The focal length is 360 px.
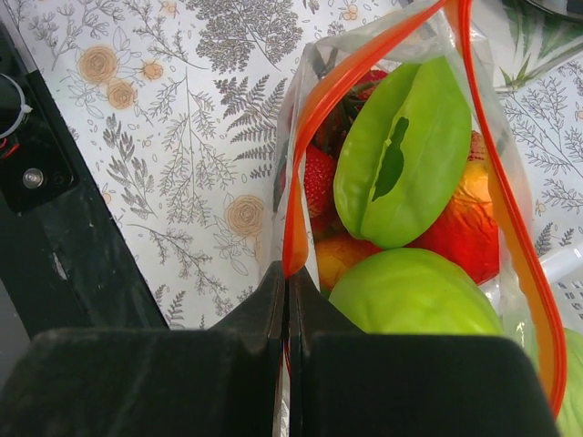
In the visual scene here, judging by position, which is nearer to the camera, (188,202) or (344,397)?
(344,397)

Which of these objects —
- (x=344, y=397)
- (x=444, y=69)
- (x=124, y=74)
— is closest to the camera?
(x=344, y=397)

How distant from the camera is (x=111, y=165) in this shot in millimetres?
347

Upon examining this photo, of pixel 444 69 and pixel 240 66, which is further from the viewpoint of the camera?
pixel 240 66

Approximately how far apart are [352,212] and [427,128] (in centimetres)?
4.9

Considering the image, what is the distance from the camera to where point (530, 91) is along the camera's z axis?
34.2 cm

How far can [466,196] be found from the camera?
0.18 meters

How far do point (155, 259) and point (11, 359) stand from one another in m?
0.17

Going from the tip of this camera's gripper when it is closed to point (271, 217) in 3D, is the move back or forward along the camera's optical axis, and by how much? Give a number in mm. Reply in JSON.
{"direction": "forward", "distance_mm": 185}

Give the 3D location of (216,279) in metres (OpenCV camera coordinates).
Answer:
(-0.071, 0.054, 0.335)

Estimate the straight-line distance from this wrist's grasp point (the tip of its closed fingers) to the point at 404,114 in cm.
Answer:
8.3

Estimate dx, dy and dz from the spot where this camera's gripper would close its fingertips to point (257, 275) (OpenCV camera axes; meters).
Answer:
(-0.031, 0.030, 0.185)

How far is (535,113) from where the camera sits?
1.117ft

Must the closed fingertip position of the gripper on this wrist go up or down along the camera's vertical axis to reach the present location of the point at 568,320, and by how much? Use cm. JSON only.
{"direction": "down", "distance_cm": 6.7}

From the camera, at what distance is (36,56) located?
359 millimetres

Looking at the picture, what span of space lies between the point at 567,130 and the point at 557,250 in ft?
0.58

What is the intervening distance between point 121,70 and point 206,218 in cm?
17.4

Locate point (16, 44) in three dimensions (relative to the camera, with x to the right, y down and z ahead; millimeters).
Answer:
(-278, -181, 359)

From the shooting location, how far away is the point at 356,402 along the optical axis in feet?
0.10

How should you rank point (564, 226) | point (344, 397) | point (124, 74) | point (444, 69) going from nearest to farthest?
point (344, 397) → point (444, 69) → point (564, 226) → point (124, 74)

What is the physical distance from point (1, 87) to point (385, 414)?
0.42 meters

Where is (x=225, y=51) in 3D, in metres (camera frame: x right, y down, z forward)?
(-0.066, -0.170, 0.354)

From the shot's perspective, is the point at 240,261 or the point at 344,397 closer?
the point at 344,397

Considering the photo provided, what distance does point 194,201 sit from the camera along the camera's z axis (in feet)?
1.12

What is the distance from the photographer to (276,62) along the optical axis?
13.83 inches

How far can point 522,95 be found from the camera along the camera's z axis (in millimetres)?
342

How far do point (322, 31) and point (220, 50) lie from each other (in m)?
0.10
